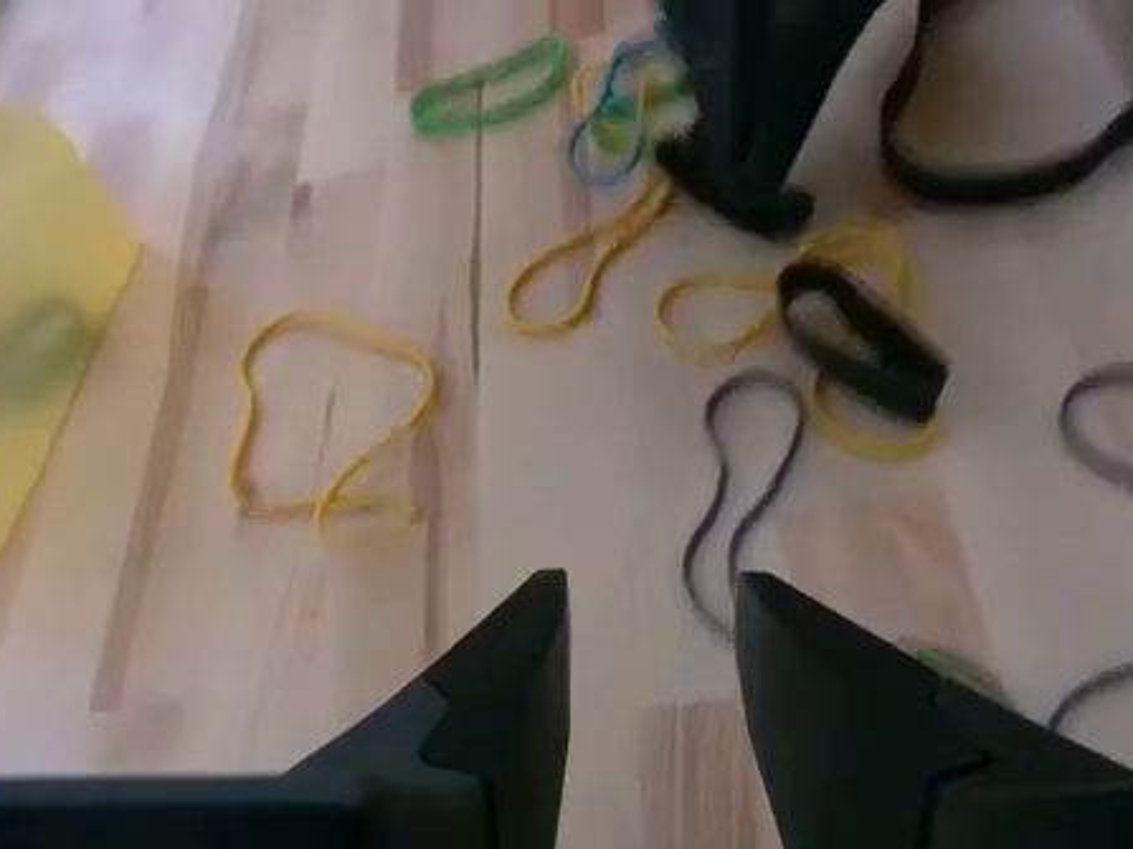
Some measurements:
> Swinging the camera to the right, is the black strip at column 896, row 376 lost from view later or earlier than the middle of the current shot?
Later
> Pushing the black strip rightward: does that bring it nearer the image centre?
No
